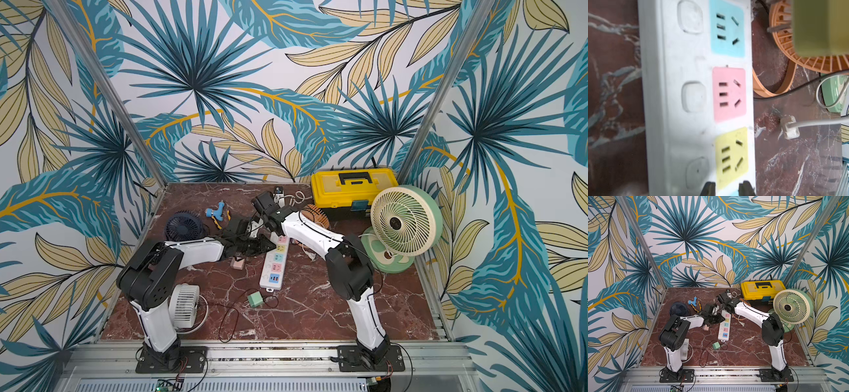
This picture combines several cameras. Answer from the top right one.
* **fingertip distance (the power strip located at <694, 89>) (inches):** 2.2
